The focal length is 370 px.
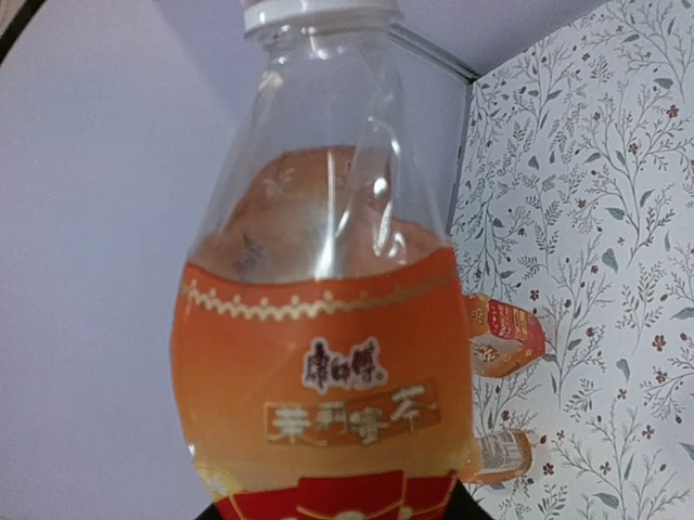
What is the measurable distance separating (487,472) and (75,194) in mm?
689

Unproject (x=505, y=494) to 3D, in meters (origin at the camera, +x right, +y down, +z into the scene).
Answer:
(0.213, 0.315, 0.385)

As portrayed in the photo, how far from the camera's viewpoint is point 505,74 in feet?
2.134

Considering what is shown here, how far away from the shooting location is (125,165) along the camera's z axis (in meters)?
0.517

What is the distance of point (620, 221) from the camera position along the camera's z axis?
36.2 cm

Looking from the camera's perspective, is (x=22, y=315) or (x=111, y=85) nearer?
(x=22, y=315)

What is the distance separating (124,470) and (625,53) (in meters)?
1.026

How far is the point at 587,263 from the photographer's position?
15.63 inches

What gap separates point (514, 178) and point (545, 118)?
118 millimetres

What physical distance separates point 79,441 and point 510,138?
0.914 m

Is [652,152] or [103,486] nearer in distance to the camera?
[652,152]

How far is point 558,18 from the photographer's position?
0.547 metres

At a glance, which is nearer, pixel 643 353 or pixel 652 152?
pixel 643 353

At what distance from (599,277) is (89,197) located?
73.5 cm

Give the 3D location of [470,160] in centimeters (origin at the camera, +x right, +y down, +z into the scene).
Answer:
(25.5, -19.1, 70.0)

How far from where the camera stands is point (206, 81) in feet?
1.888

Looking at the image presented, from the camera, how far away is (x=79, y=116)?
1.591 ft

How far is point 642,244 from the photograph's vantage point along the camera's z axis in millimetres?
328

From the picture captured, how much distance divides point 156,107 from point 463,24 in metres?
0.638

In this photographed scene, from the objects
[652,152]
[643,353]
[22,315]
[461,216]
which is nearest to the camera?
[643,353]

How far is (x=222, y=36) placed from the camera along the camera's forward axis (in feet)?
1.938

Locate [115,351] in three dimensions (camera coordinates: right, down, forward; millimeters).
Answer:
(-358, 151, 493)

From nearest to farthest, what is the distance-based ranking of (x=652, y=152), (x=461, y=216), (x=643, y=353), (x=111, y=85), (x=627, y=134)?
(x=643, y=353), (x=652, y=152), (x=627, y=134), (x=111, y=85), (x=461, y=216)
